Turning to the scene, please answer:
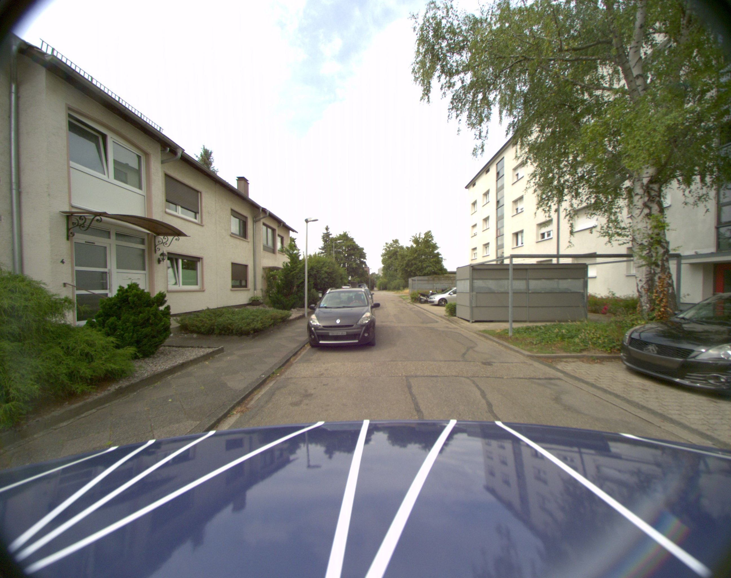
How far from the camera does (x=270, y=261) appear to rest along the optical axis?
16834mm

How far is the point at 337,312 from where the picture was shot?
21.6ft

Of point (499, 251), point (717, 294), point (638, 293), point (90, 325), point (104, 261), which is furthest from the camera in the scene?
point (499, 251)

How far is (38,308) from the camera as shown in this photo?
2986 millimetres

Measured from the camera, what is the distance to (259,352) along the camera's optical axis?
20.6 feet

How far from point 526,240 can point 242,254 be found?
20.5 meters

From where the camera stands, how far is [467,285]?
10.3m

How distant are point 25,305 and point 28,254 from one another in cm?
382

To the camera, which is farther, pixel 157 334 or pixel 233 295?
pixel 233 295

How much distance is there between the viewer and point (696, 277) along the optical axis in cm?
955

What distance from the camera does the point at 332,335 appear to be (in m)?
5.75

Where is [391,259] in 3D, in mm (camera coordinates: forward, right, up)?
(57125, 5561, 7182)

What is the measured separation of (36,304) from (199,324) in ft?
13.8

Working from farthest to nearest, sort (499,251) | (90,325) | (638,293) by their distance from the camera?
(499,251) → (638,293) → (90,325)

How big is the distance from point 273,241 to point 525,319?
15.5m

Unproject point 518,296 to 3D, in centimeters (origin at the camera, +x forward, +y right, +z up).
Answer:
(994, 587, -18)

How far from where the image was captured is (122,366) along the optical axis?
354 cm

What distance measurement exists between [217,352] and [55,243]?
3888 millimetres

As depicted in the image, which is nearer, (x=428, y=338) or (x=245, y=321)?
(x=245, y=321)

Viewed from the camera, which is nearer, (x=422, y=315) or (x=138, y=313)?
(x=138, y=313)

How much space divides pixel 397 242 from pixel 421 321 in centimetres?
4764

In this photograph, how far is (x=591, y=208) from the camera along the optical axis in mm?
7059

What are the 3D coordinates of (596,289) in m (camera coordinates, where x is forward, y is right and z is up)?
(13.85, 12.40, 0.11)
